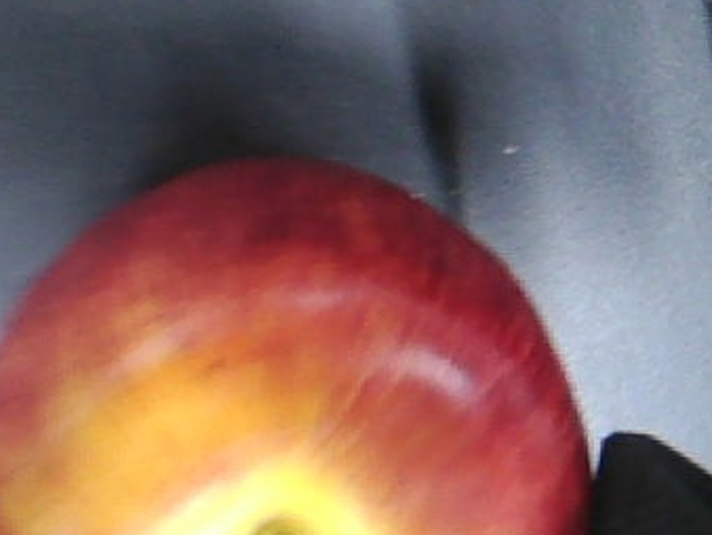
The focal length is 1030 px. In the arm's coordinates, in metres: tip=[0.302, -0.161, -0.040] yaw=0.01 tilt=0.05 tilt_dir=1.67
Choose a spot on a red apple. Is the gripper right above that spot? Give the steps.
Red apple: at (289, 407)
Going straight down, the gripper lands at: (255, 506)
Offset right in the picture: about 0.003 m
Offset up in the picture: about 0.017 m
Picture right, in the arm's axes = (cos(yaw), sin(yaw)) = (cos(0.01), sin(0.01)) = (1.000, 0.010)
Picture up, in the arm's axes = (-sin(yaw), cos(yaw)) = (-0.010, 1.000)
Move = offset right * picture right + offset up * picture up = 0.003 * (1.000, 0.010) + 0.017 * (-0.010, 1.000) = (0.003, 0.017) m
Target = tip + move = (0.302, -0.161) + (0.003, 0.017) = (0.305, -0.144) m
Length of the move = sqrt(0.003^2 + 0.017^2) = 0.017 m
Lined up (within 0.02 m)? 0.017 < 0.02, so yes
